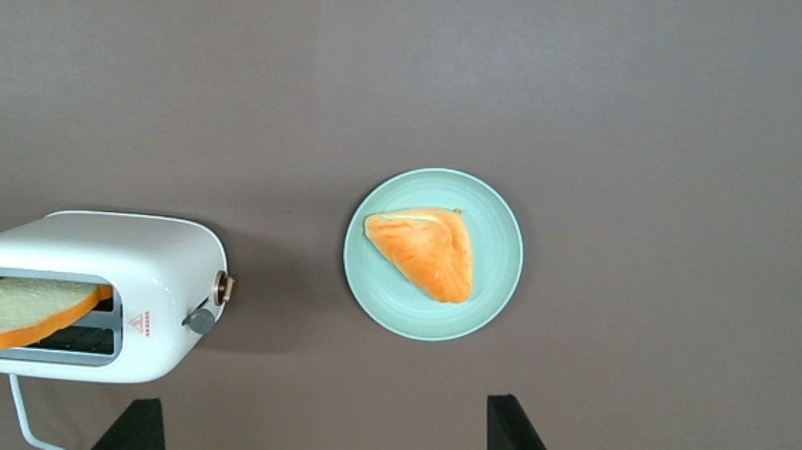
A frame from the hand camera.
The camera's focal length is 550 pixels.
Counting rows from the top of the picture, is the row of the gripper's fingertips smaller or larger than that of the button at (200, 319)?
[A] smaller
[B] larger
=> B
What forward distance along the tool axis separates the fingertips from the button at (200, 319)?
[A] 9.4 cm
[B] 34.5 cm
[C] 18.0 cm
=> B
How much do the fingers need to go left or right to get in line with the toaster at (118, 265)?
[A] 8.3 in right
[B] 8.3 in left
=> B
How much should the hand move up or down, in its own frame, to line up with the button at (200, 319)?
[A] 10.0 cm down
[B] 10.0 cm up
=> A
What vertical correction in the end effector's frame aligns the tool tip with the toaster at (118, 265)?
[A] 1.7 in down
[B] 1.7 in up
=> A
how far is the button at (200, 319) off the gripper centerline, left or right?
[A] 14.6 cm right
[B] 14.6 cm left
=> B
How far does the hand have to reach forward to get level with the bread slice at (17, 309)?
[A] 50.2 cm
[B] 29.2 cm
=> B
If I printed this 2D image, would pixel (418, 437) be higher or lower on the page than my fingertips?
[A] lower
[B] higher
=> A
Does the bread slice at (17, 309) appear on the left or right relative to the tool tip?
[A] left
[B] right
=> A
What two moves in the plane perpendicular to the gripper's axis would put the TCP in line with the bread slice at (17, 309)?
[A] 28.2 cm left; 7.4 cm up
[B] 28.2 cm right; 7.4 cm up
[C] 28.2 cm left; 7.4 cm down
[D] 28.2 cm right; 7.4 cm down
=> C
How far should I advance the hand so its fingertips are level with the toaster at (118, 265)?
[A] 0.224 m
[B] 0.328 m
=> B
